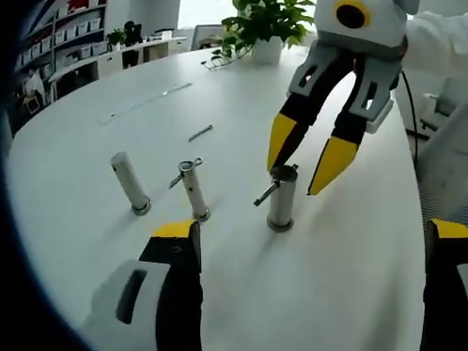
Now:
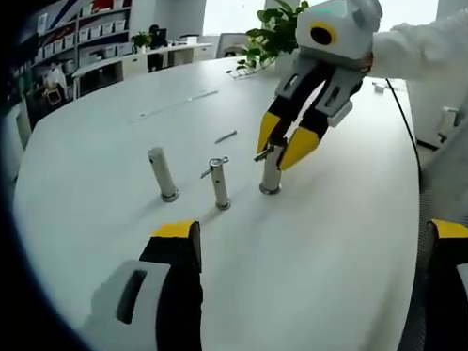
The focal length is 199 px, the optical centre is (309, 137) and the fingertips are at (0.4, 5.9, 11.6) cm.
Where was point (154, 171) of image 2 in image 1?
[120, 181]
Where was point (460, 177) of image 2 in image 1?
[454, 168]
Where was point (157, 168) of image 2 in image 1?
[122, 177]
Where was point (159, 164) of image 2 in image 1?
[124, 172]
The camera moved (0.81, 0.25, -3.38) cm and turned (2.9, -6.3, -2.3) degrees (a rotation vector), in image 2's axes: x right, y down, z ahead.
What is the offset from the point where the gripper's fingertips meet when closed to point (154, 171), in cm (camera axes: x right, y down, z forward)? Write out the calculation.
Same point in image 1: (120, 181)
Lens distortion: too large to triangulate
Estimated depth ~ 16.9 cm
Right of the camera ~ -17.3 cm
Down from the camera ~ 3.8 cm
Offset = (right, down, depth) - fingertips = (-17.3, 3.8, 16.9) - (0.4, 5.9, 11.6) = (-17.7, -2.1, 5.3) cm
Between the fingers? no
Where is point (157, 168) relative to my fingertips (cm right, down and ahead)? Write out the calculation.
Same point in image 1: (122, 177)
Lens distortion: too large to triangulate
Estimated depth ~ 16.7 cm
Right of the camera ~ -16.5 cm
Down from the camera ~ 3.4 cm
Offset = (right, down, depth) - fingertips = (-16.5, 3.4, 16.7) - (0.4, 5.9, 11.6) = (-16.9, -2.5, 5.1) cm
Between the fingers? no
